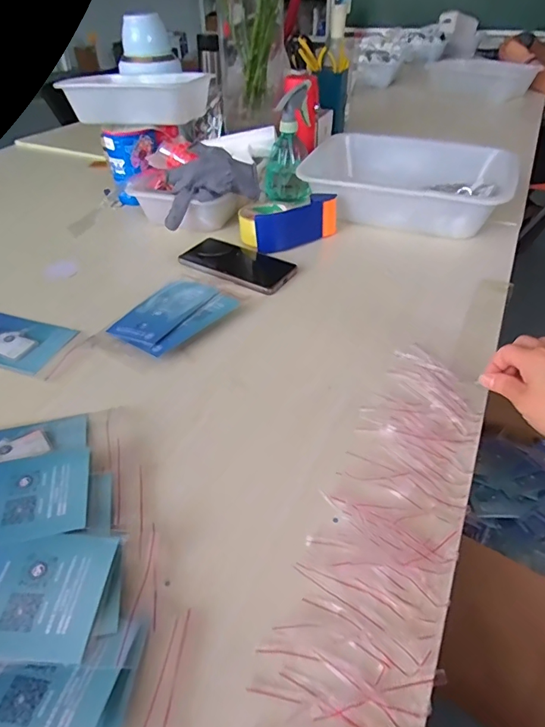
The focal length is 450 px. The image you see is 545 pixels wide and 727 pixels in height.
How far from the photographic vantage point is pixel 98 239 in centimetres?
75.8

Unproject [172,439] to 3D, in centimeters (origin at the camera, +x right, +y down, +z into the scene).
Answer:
(-9.5, 7.3, 42.6)

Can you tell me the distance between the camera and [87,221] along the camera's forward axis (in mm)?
798

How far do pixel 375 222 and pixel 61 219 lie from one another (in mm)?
877

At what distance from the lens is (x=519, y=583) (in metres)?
0.677

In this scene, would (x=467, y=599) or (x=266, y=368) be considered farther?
(x=467, y=599)

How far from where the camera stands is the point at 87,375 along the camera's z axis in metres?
0.487

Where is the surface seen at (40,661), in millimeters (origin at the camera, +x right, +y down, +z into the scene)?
(-140, 179, 270)

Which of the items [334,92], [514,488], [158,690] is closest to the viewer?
[158,690]

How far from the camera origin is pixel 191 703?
10.51 inches

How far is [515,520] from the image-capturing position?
3.018 feet

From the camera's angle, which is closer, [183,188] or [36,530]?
[36,530]

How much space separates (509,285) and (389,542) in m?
0.422

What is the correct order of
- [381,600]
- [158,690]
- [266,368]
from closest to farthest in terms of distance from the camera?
[158,690], [381,600], [266,368]

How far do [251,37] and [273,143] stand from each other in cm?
19.2

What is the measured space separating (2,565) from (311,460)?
0.814 feet

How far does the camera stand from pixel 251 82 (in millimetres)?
854

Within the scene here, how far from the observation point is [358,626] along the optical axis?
0.979 ft

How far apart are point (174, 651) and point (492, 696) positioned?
2.075 feet

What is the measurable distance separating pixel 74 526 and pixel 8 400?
196 millimetres

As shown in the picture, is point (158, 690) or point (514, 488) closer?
point (158, 690)

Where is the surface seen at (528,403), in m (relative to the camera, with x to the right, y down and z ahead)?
(0.213, 0.033, 0.374)

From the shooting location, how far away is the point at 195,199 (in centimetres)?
69.7
